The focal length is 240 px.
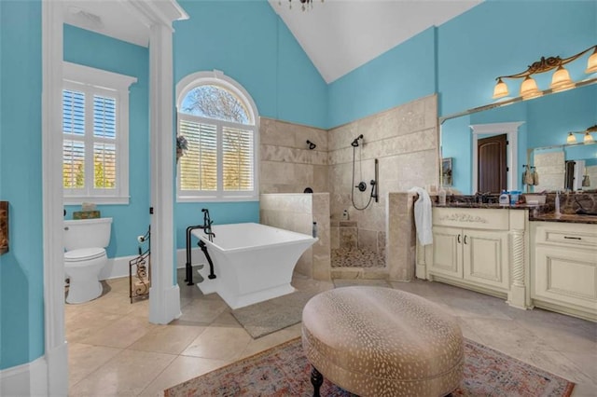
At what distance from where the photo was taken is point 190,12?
3262mm

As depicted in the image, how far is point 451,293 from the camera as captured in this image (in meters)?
2.47

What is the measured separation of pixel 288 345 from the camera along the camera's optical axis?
1.63 m

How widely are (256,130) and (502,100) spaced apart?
3149 mm

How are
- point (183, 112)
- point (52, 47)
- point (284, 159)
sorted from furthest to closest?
1. point (284, 159)
2. point (183, 112)
3. point (52, 47)

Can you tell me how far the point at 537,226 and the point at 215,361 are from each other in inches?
106

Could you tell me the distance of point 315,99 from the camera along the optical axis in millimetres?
4605

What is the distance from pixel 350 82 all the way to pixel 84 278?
4519 millimetres

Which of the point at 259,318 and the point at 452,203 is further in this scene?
the point at 452,203

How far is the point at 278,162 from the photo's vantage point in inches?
161

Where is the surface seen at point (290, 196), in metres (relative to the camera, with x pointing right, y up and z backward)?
(-0.10, 0.03, -3.19)

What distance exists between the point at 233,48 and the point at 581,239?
445 centimetres

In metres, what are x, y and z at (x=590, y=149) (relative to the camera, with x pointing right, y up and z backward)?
(2.62, 0.44, -2.19)

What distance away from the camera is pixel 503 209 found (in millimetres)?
2221

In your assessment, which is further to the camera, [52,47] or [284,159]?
[284,159]

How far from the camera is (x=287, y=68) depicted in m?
4.25

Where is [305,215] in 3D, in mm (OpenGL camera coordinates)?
(83, -204, -2875)

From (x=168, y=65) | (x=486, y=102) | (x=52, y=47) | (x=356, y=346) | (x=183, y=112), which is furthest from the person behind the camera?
(x=183, y=112)

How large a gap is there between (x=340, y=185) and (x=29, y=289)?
396 cm

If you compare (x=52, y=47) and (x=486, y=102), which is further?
(x=486, y=102)

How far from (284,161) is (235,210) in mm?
1182

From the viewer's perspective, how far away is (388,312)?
3.57 feet

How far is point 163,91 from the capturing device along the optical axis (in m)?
1.89
